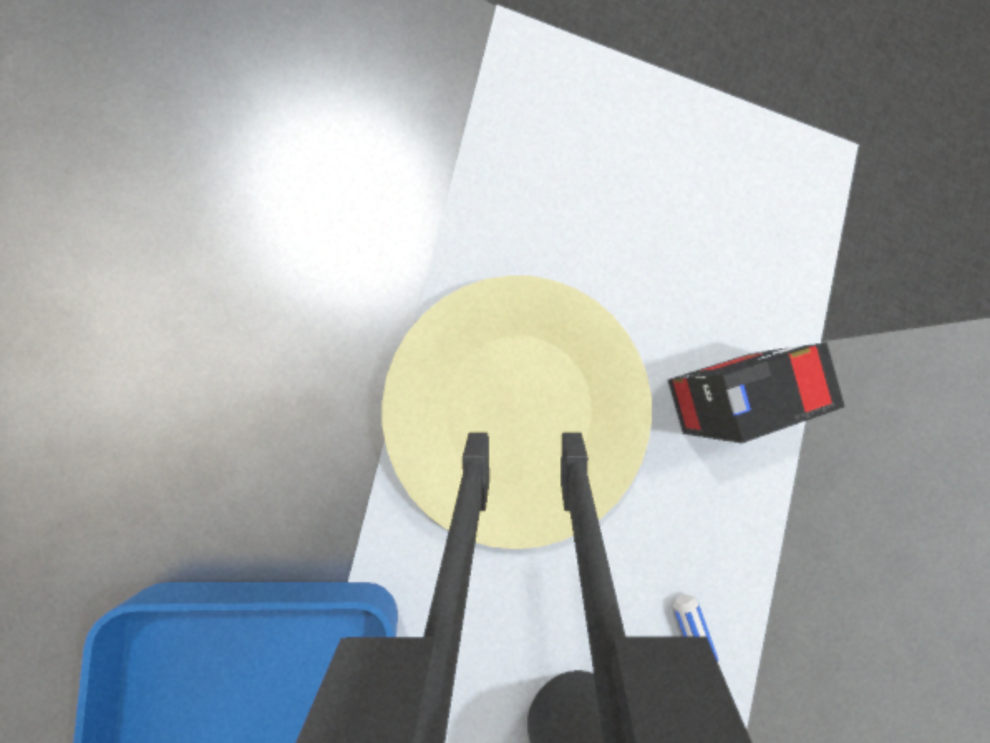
The mug is the target. How far do I shift sideways and vertically to align? No need to be exact.
1 inch to the right, 9 inches down
The tray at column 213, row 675 is the target. How far do I shift sideways and vertically to align? No need to be exact.
8 inches to the left, 8 inches down
The spot at column 493, row 209 is the target. How far do I shift sideways and vertically to align? No need to be exact.
1 inch to the left, 3 inches up
I need the distance between the fingertips and the box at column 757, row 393. No need to be exact.
around 8 inches
Estimate the vertical offset, in the gripper's frame, from the end-effector axis to the spot at column 90, row 720. No need to be exact.
8 inches down
sideways offset the spot at column 24, row 380 vs gripper
No need to be exact.
12 inches to the left
